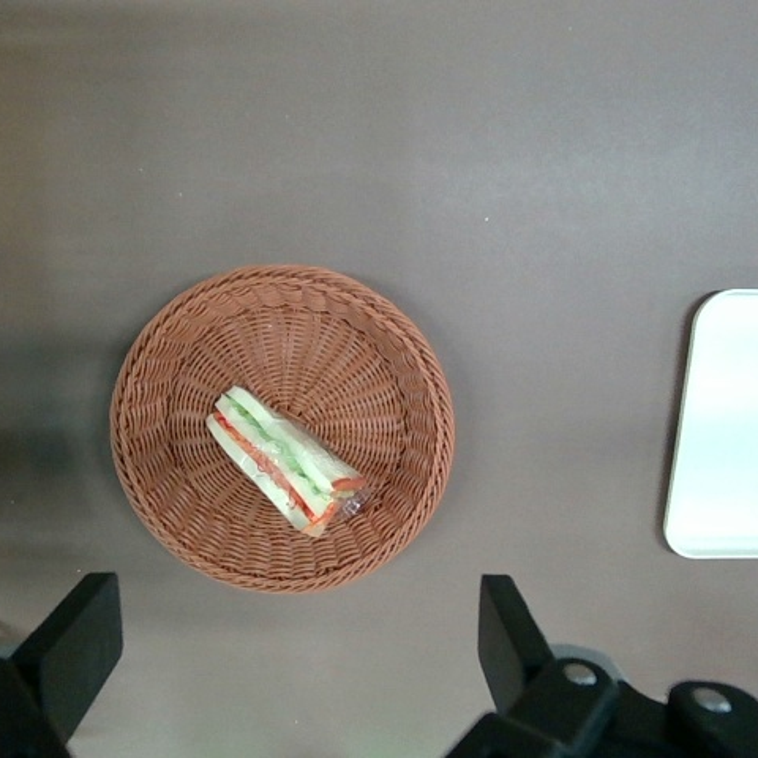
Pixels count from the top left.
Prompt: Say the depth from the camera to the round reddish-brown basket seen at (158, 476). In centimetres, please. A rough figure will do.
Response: The camera sees the round reddish-brown basket seen at (158, 476) at a depth of 55 cm.

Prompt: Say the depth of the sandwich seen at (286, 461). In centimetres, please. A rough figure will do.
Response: The camera sees the sandwich seen at (286, 461) at a depth of 48 cm.

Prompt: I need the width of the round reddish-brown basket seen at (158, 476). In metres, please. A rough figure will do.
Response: The round reddish-brown basket seen at (158, 476) has a width of 0.29 m.

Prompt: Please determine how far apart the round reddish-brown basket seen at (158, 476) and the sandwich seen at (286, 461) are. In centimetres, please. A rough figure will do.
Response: The distance of the round reddish-brown basket seen at (158, 476) from the sandwich seen at (286, 461) is about 14 cm.

